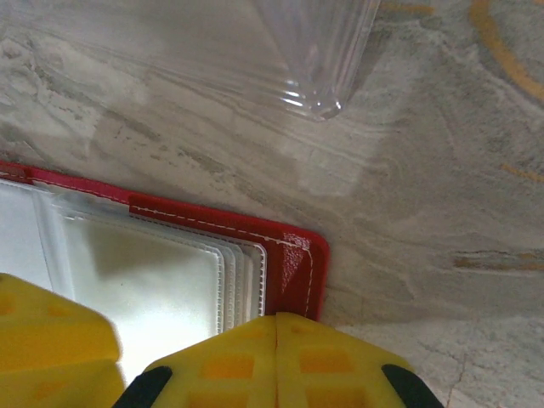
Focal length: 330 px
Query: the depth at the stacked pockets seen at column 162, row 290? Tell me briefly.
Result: About 3.9 inches from the camera.
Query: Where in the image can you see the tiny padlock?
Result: There isn't a tiny padlock in this view.
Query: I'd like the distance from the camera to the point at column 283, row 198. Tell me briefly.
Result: Close to 3.2 inches.
